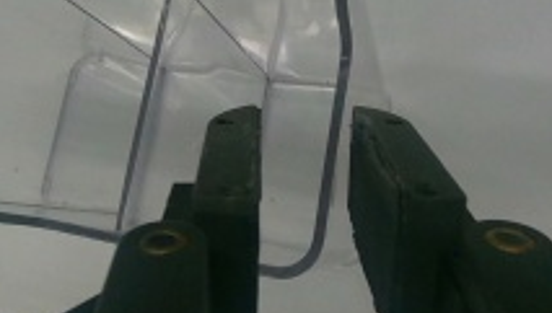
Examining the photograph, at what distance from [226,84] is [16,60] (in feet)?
0.32

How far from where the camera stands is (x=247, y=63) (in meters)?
0.20

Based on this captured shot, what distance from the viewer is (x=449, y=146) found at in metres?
0.18

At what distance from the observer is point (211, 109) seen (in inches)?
8.01

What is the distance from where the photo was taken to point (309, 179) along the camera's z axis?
0.19 m

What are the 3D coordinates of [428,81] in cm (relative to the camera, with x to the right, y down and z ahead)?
(4.9, -2.5, 18.3)

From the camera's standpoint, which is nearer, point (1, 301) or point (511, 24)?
point (511, 24)

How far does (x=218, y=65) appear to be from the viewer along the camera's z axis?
0.20 meters

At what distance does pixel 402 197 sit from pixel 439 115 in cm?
11.1

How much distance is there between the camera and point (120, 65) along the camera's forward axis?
217 mm

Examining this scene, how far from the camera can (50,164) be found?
22.0 centimetres

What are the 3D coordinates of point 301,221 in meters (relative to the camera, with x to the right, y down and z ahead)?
(0.008, 0.021, 0.188)

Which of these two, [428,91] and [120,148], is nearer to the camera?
[428,91]

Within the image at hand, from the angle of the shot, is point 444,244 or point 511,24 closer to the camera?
point 444,244

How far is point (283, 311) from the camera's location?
0.608 feet

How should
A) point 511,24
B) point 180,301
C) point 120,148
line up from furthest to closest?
point 120,148
point 511,24
point 180,301

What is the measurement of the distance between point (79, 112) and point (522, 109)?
0.525 ft

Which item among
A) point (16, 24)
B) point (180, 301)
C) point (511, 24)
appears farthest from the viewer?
point (16, 24)

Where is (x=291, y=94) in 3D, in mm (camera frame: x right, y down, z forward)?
(5, -22, 196)

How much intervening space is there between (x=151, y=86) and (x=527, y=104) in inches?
5.12

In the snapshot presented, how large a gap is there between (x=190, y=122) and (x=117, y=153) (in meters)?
0.03

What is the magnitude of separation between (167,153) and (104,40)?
0.06m

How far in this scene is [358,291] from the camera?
0.590ft
